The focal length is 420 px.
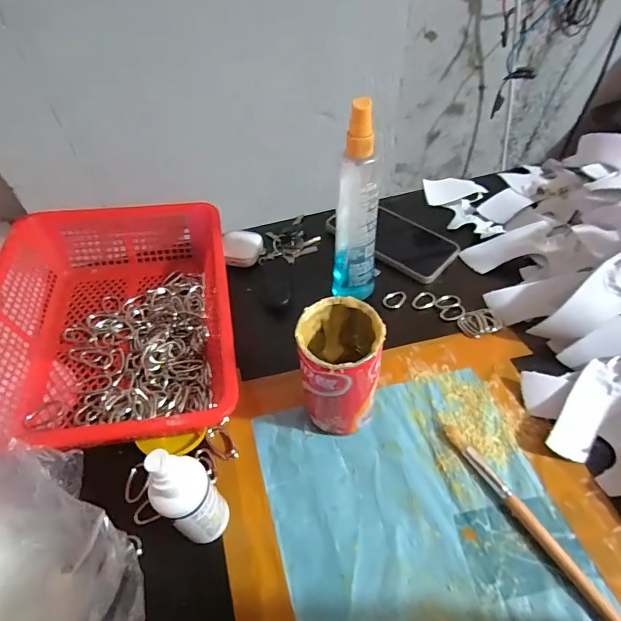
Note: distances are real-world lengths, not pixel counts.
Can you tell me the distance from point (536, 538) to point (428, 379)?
0.15 meters

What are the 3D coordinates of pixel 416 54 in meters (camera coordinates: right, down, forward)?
(0.145, -0.353, 0.582)

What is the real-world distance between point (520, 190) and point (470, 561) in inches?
17.22

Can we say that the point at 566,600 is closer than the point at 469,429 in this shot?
Yes

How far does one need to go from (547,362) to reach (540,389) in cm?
5.1

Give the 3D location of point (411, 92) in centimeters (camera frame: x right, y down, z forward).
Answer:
(14.8, -32.0, 62.0)

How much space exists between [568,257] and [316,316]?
30.9 centimetres

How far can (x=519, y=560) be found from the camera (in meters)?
0.31

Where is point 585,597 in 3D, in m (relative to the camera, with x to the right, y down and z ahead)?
(0.192, 0.200, 0.291)

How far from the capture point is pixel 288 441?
0.38 m

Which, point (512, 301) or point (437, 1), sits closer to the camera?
point (512, 301)

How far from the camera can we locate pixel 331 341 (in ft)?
1.21

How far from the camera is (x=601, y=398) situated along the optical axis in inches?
14.65

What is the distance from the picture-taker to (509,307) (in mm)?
443

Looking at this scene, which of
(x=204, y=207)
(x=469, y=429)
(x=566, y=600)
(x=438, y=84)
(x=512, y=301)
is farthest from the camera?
(x=438, y=84)

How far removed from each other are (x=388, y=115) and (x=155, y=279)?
0.36 meters

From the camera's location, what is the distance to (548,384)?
15.04 inches

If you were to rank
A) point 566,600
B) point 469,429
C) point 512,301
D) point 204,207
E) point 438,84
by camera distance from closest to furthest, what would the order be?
point 566,600, point 469,429, point 512,301, point 204,207, point 438,84

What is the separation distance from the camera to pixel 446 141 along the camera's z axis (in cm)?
70.4

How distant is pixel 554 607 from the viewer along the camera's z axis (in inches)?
11.44

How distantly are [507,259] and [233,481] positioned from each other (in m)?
0.38

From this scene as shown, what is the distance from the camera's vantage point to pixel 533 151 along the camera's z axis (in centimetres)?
76.2

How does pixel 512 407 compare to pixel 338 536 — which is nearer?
pixel 338 536
